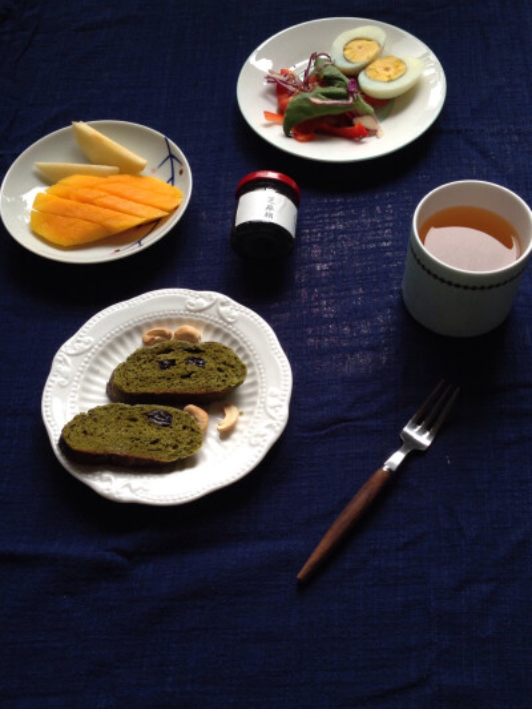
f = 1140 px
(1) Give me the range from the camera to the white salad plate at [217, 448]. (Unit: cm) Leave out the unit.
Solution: 84.9
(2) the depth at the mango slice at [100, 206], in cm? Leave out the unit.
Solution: 96.3
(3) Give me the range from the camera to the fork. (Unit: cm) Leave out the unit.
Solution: 83.0
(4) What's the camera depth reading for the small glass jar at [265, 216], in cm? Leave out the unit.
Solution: 91.4
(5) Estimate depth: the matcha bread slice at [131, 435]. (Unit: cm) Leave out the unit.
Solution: 84.1
